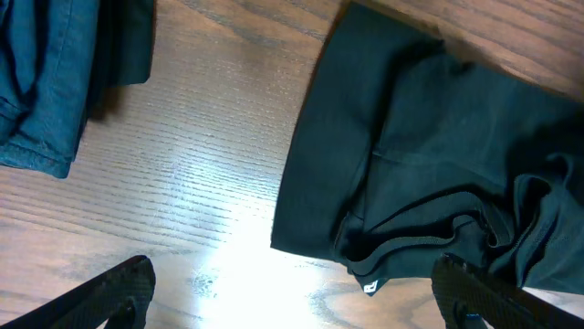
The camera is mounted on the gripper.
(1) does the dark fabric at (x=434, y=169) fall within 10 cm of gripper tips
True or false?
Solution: False.
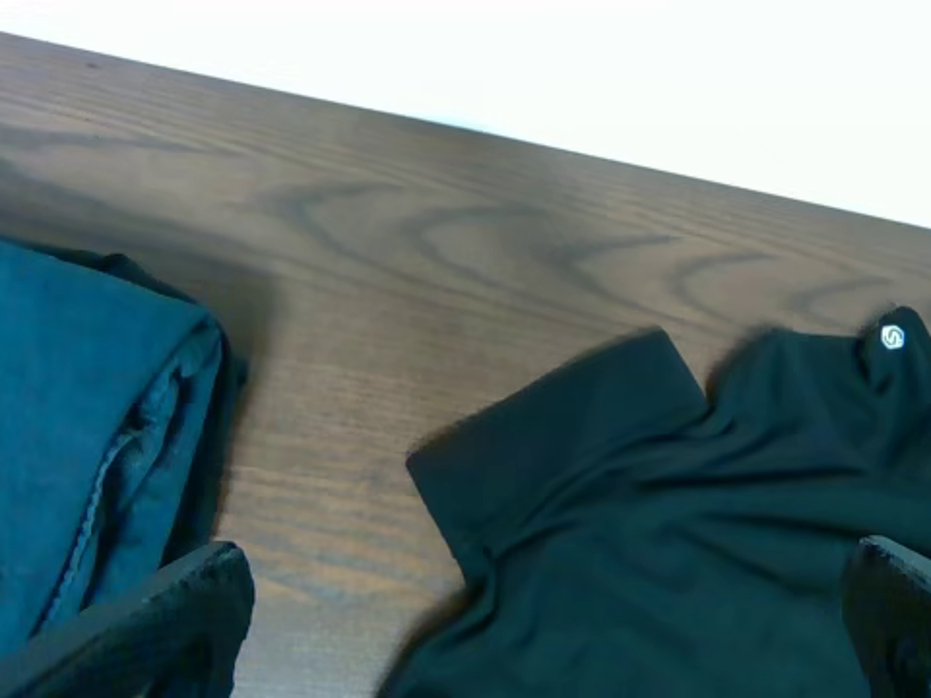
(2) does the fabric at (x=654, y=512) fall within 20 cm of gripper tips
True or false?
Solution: False.
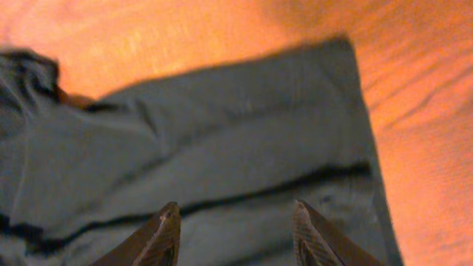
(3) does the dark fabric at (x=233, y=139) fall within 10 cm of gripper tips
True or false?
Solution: False.
